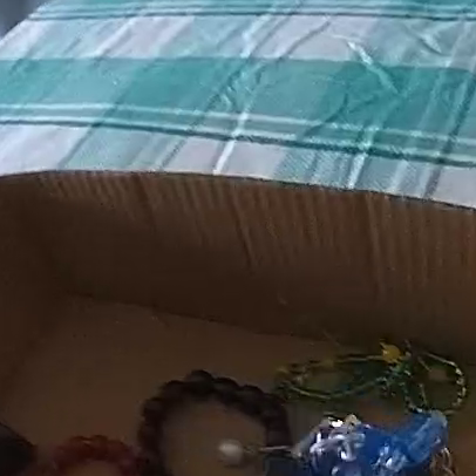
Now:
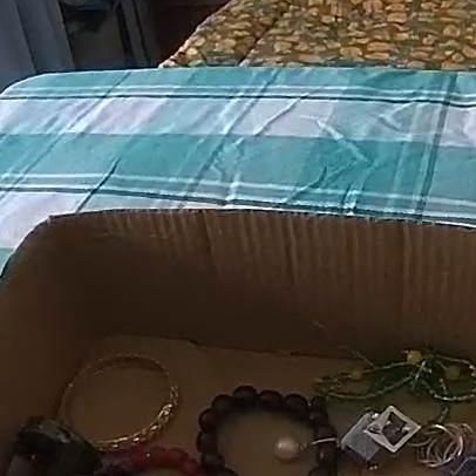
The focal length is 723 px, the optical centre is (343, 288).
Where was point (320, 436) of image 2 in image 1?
[271, 442]
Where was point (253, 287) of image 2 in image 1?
[207, 259]
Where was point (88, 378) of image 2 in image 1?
[46, 347]
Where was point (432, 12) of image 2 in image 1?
out of view
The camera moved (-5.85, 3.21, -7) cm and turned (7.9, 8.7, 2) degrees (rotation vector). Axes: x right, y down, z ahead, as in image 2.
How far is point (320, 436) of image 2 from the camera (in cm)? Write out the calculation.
Match in image 1: (271, 442)
Lens distortion: small
Corrected for the turn = (271, 442) rotated by (-7.9, -8.7, -2) degrees = (160, 561)
Shift in x = 160 - 320 = -160 px
Pixels from centre = 160 - 343 = -183 px
Depth = (focal length * move right - pixels from centre * move ahead) / shift = (723 * (-5.85) - (-183) * (-7)) / (-160) = (-4229.55 - 1281) / (-160) = -5510.55 / (-160) = 34.4 cm
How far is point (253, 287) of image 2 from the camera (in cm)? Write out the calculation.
Match in image 1: (207, 259)
Lens distortion: small
Corrected for the turn = (207, 259) rotated by (-7.9, -8.7, -2) degrees = (89, 367)
Shift in x = 89 - 253 = -164 px
Pixels from centre = 89 - 343 = -254 px
Depth = (focal length * move right - pixels from centre * move ahead) / shift = (723 * (-5.85) - (-254) * (-7)) / (-164) = (-4229.55 - 1778) / (-164) = -6007.55 / (-164) = 36.6 cm
